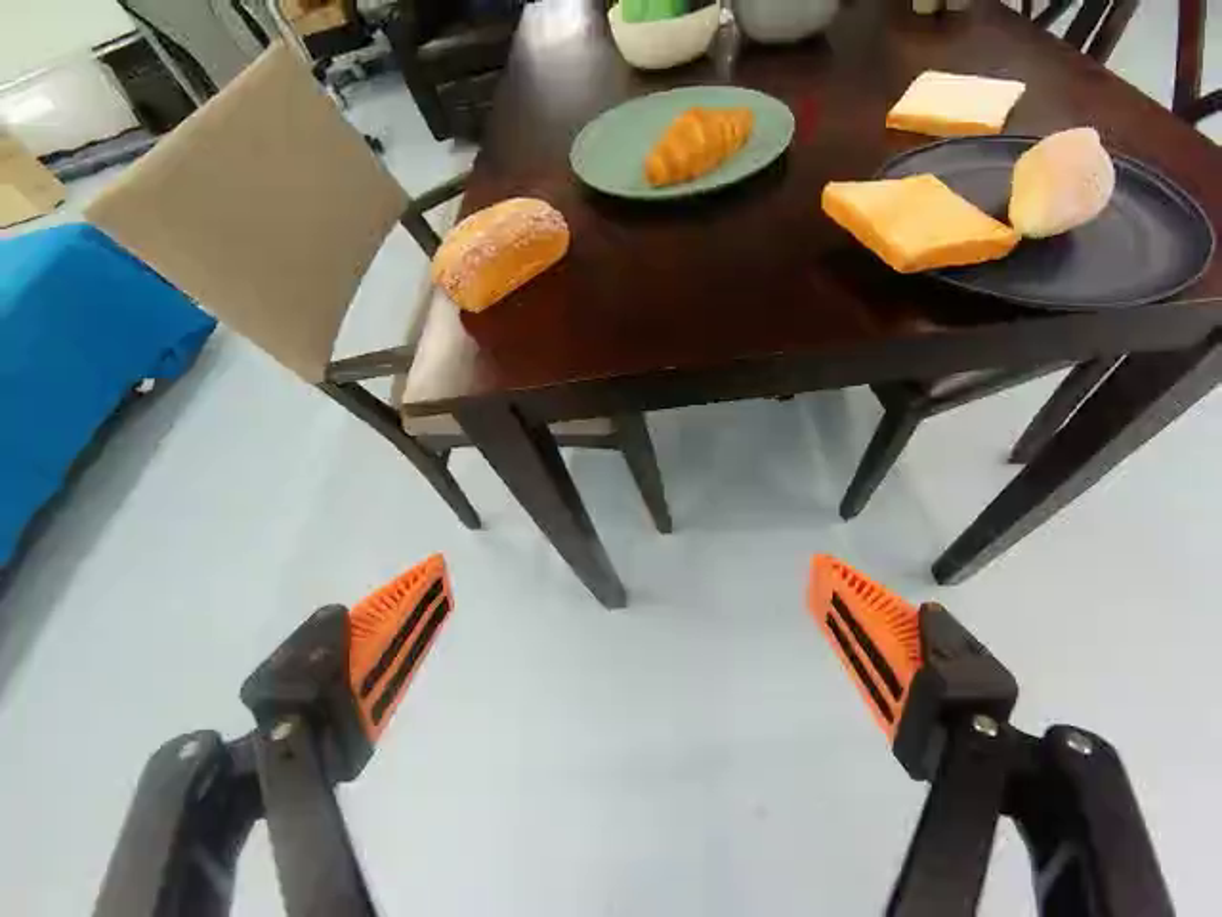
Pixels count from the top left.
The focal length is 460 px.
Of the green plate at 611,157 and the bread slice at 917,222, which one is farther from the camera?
the green plate

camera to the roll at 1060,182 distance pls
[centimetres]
about 32.3 centimetres

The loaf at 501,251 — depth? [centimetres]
about 40.4 centimetres

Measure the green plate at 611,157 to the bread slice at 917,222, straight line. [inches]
about 13.8 inches

